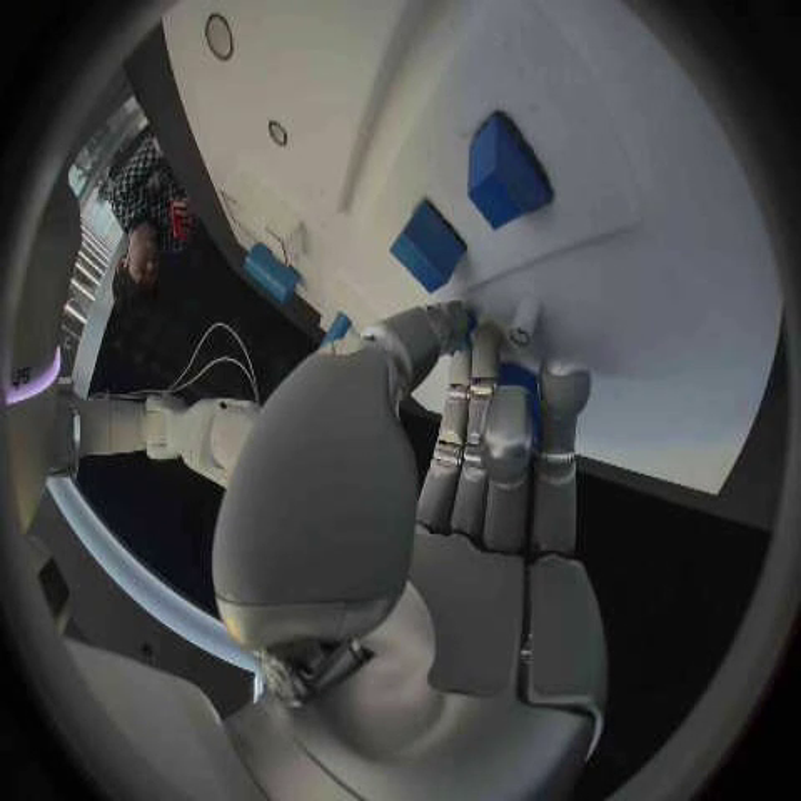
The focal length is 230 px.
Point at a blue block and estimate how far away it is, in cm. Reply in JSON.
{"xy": [429, 249], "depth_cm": 6.8}
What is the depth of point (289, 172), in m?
0.089
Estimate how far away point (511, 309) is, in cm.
9.1
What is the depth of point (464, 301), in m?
0.106
